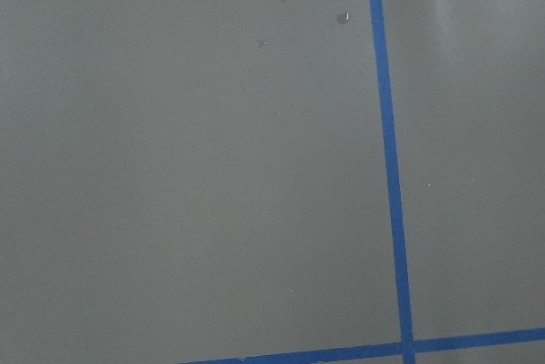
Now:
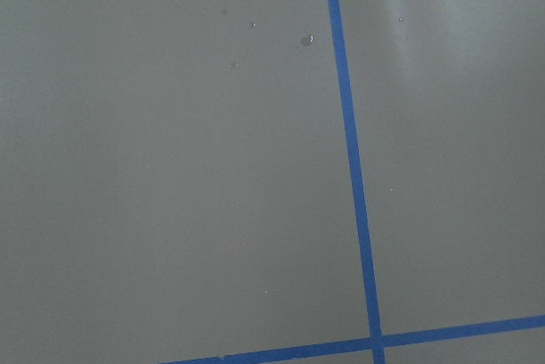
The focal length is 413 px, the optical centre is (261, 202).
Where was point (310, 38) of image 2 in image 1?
[346, 15]
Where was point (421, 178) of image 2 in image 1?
[462, 173]
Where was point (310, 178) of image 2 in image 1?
[342, 170]
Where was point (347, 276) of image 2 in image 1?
[379, 276]
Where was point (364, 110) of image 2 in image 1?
[403, 96]
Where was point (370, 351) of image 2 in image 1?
[400, 356]
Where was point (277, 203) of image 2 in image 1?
[305, 196]
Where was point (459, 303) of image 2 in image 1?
[497, 308]
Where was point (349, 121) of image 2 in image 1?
[386, 108]
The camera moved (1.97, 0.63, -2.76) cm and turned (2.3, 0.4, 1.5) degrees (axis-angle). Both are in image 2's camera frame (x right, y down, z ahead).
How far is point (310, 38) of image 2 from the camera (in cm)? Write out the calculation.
Same point in image 1: (346, 15)
Lens distortion: small
With the camera's turn undone = (346, 15) rotated by (-2.3, -0.4, -1.5) degrees = (337, 33)
Shift in x = 337 - 310 = 27 px
Pixels from centre = 337 - 261 = 76 px
Depth = (focal length * move right - pixels from centre * move ahead) / shift = (413 * 1.97 - 76 * (-2.76)) / 27 = (813.61 - (-209.76)) / 27 = 1023.37 / 27 = 37.9 cm
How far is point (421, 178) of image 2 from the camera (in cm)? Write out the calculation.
Same point in image 1: (462, 173)
Lens distortion: small
With the camera's turn undone = (462, 173) rotated by (-2.3, -0.4, -1.5) degrees = (457, 185)
Shift in x = 457 - 421 = 36 px
Pixels from centre = 457 - 261 = 196 px
Depth = (focal length * move right - pixels from centre * move ahead) / shift = (413 * 1.97 - 196 * (-2.76)) / 36 = (813.61 - (-540.96)) / 36 = 1354.57 / 36 = 37.6 cm
